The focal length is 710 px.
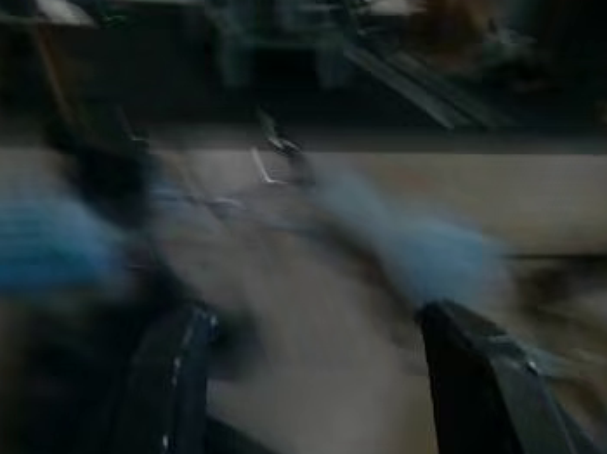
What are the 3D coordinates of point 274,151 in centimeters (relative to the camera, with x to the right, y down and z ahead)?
(-1.8, -4.8, 45.3)

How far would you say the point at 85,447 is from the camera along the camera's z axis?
7.4 cm

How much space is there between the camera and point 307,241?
382 millimetres

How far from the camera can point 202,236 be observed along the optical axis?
0.361 metres

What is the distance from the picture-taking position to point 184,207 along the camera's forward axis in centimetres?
38.2

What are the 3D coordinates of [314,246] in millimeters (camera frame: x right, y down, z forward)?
(6, 10, 378)

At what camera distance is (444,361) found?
0.318 feet

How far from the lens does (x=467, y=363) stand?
8.9cm

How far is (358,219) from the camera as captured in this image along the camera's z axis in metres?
0.404

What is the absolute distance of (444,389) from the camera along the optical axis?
96 mm

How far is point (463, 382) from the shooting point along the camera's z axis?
89 mm

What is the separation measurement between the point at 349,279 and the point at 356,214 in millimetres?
61

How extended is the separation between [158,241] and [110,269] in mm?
33

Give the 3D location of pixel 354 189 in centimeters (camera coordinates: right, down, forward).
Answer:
(3.0, -2.2, 41.9)

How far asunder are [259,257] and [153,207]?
6.5 centimetres
